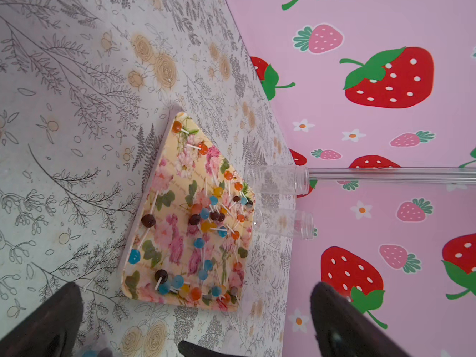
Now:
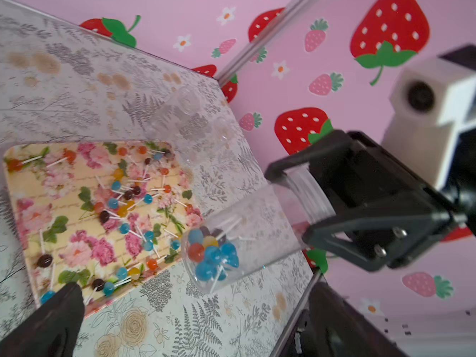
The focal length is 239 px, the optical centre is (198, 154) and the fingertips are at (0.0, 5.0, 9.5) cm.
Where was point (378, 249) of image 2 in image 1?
out of view
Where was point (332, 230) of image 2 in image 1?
out of view
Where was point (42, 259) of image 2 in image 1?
[147, 218]
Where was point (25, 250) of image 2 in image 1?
[144, 200]
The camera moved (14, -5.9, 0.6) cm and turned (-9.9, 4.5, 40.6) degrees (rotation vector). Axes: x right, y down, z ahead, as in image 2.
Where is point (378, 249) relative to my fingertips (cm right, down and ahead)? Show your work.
Same point in image 1: out of view, so can't triangulate
Depth by eye ~ 17.5 cm
Right of the camera ~ 13.2 cm
Down from the camera ~ 6.5 cm
From the fingertips = (right, down, depth) - fingertips = (13.2, 6.5, 17.5) - (0.0, 5.0, 9.5) = (13.2, 1.5, 8.0) cm
Between the fingers? no
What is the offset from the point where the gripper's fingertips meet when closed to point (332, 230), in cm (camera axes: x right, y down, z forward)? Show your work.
Same point in image 1: out of view, so can't triangulate
Depth by eye ~ 16.1 cm
Right of the camera ~ 9.0 cm
Down from the camera ~ 4.8 cm
From the fingertips = (right, down, depth) - fingertips = (9.0, 4.8, 16.1) - (0.0, 5.0, 9.5) = (9.0, -0.2, 6.6) cm
Between the fingers? no
